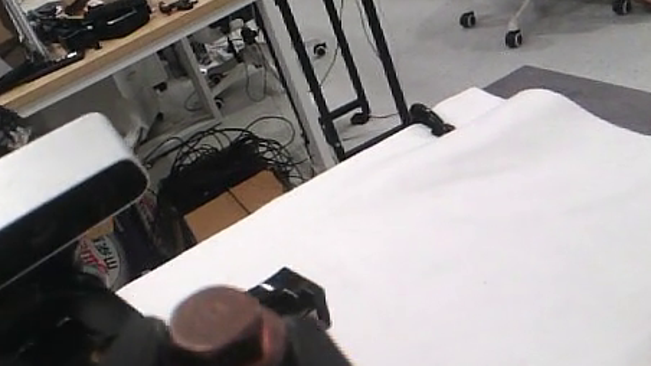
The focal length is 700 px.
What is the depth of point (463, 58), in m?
2.704
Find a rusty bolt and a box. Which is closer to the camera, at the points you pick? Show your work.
Rusty bolt: at (226, 337), depth ~ 10.4 cm
Box: at (258, 190), depth ~ 206.0 cm
Compare the depths: 10.4 < 206.0
Closer to the camera: rusty bolt
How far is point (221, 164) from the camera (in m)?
2.198
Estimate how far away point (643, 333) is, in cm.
45.0
